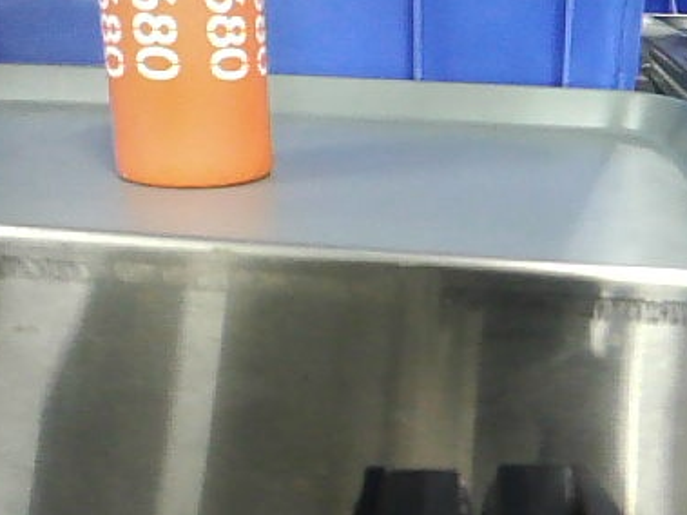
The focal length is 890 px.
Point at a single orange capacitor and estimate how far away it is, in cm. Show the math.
Position in the image: (183, 33)
Endpoints: (103, 39), (266, 30)
Apparent size = sqrt((266 - 103)^2 + (39 - 30)^2) = 163 px
Actual size: about 4.5 cm
Distance from the camera = focal length * actual size / apparent size = 890 * 4.5 / 163 = 24.6 cm
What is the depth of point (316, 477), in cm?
18.9
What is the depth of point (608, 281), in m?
0.159
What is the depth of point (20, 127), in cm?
35.9
